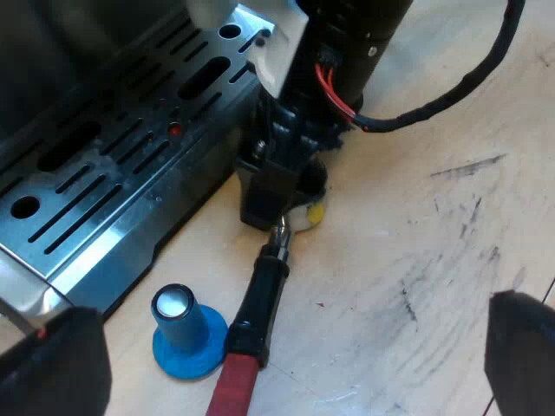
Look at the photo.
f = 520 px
At what distance from the camera does the surface at (294,263) appear, in millimetres?
Maybe 389 millimeters.
At what distance from the camera does the surface at (48,390) appear, in millimetres?
Maybe 92 millimeters.
At what distance from the camera does the surface at (23,356) appear, in millimetres?
Maybe 92 millimeters.
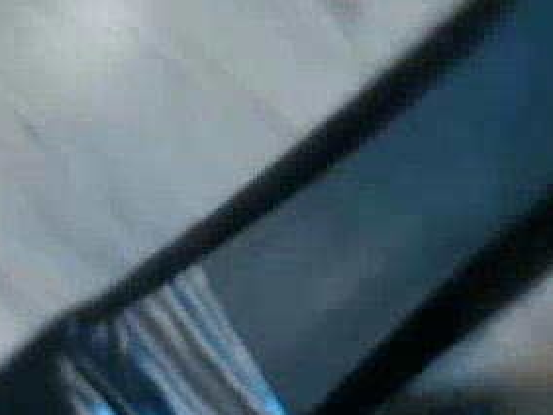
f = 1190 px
At what distance from the camera does the surface at (214,22) appear, in millimetres?
Maybe 127 millimeters.
At what distance from the camera does the surface at (318,186) appear, in millimetres?
Maybe 97 millimeters.
At what distance from the camera does the surface at (6,132) appear, in millimetres?
Maybe 142 millimeters.
